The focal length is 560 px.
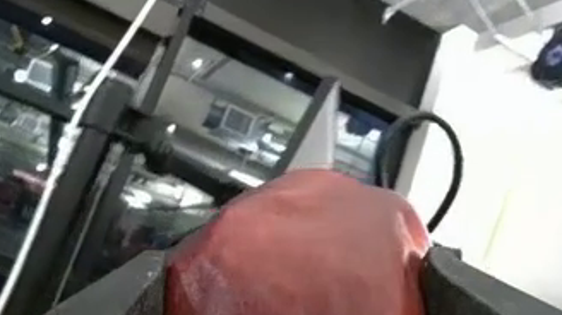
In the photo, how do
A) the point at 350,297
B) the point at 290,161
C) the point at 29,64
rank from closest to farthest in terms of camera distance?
the point at 350,297 → the point at 290,161 → the point at 29,64

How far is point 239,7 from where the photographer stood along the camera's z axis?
262.5cm

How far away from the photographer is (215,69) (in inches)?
107.09

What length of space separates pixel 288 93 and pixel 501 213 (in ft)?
3.799

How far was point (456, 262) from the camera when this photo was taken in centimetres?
9.5

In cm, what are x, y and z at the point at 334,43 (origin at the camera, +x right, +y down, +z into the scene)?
(25.5, -56.2, 280.7)

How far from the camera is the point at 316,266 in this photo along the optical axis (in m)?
0.095

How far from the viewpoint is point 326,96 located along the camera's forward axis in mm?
685

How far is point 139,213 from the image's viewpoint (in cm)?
280.4

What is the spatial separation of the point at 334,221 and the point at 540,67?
9.248ft

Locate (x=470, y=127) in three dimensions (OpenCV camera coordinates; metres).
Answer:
(0.899, -0.142, 2.781)

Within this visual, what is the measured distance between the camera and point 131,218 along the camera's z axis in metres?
2.786

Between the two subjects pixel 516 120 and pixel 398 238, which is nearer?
pixel 398 238

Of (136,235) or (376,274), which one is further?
(136,235)

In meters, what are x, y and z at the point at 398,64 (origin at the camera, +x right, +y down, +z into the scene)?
(0.593, -0.480, 2.960)

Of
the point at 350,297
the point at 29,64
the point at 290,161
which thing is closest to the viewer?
the point at 350,297

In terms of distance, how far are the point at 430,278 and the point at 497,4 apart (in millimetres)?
2953

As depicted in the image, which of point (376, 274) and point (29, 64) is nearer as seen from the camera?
point (376, 274)

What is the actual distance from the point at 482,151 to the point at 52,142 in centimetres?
203.4

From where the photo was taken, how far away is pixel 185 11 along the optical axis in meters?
2.472

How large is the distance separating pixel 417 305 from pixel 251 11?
104.52 inches

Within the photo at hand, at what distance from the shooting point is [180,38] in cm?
250.1

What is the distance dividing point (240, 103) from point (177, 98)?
32.0cm
